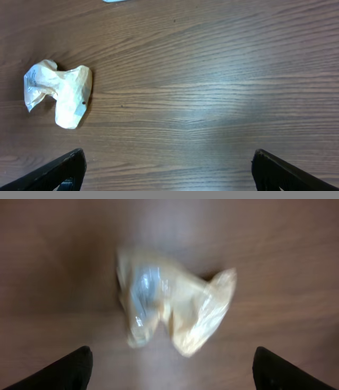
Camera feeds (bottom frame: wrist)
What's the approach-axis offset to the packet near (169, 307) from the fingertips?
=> approx. 155 millimetres
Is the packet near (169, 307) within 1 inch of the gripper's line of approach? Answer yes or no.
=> no
